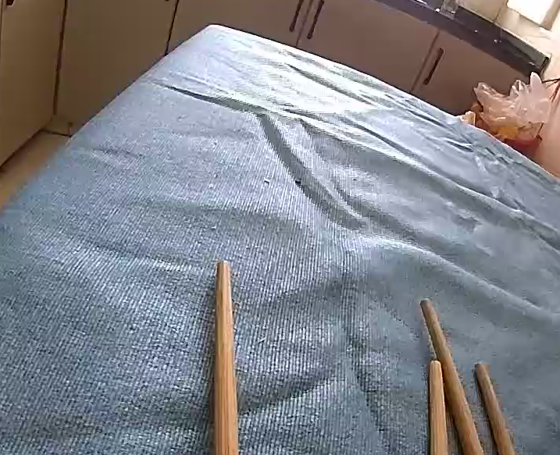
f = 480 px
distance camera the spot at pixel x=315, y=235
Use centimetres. Maybe 22.4 cm.
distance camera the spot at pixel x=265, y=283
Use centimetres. Maybe 18.5 cm.
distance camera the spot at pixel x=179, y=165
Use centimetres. Maybe 23.2 cm.
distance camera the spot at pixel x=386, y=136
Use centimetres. Maybe 37.4 cm.
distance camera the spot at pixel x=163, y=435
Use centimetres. Maybe 12.0 cm.
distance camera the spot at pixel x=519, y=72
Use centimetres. Maybe 131.2 cm.
